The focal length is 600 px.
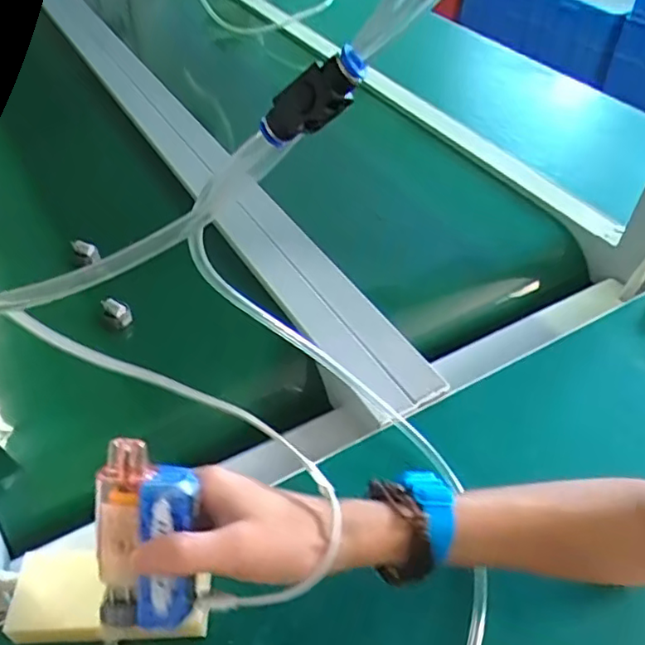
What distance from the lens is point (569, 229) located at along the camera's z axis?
2.373 feet

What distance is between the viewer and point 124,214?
0.74 meters

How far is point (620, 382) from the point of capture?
0.60 m

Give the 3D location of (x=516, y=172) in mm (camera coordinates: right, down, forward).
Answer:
(256, -198, 794)

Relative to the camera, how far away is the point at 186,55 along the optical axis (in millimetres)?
1532

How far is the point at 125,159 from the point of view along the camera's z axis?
803 mm

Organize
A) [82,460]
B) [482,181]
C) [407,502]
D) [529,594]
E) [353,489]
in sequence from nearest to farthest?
[407,502], [529,594], [353,489], [82,460], [482,181]

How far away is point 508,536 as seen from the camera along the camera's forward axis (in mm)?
353

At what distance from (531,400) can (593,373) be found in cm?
7.9

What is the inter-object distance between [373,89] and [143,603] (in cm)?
84.8

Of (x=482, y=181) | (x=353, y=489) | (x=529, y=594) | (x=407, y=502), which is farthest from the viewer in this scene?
(x=482, y=181)

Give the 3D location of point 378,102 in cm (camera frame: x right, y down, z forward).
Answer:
(8.7, -34.1, 92.9)

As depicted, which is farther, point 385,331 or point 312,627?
point 385,331

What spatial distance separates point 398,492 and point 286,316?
0.973 feet

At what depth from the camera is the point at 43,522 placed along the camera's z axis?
544 millimetres

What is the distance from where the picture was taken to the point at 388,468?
1.610 feet

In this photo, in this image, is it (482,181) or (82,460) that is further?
(482,181)

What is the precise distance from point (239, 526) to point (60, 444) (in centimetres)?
32.5

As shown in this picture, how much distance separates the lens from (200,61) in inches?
58.71

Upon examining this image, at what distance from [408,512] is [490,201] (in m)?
0.52

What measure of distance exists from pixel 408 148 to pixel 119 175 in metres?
0.39

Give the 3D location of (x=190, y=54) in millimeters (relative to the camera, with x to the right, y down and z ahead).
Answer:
(-333, -676, 1515)

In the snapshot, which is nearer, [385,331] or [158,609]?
[158,609]
